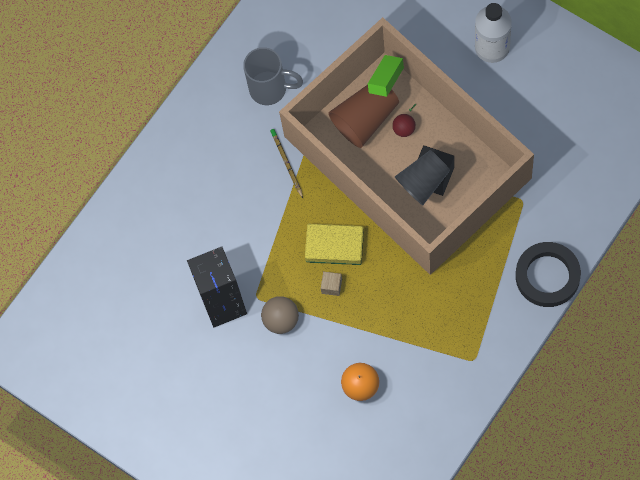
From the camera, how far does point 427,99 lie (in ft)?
12.252

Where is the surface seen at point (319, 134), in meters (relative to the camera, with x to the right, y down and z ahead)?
(-0.001, -0.194, 3.725)

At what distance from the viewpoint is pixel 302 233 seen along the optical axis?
3667 mm

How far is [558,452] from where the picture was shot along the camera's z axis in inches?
162.80

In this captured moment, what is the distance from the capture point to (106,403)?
358.6cm

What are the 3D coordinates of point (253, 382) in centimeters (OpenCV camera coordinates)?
(-11.8, 25.2, 358.1)

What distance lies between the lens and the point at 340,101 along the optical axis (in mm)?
3744

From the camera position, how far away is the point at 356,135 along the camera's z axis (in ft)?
12.181

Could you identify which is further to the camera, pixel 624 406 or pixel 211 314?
pixel 624 406

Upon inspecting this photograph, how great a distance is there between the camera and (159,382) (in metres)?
3.592

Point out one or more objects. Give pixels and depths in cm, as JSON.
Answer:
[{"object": "ball", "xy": [404, 125], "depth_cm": 367.6}]

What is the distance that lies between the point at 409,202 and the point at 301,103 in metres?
0.266

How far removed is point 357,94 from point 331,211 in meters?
0.217

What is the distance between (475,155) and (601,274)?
680 millimetres

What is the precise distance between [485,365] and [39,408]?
2.602 ft

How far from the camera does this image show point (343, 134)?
12.197 ft

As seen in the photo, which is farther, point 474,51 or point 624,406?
point 624,406

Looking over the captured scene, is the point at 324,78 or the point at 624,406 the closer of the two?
the point at 324,78
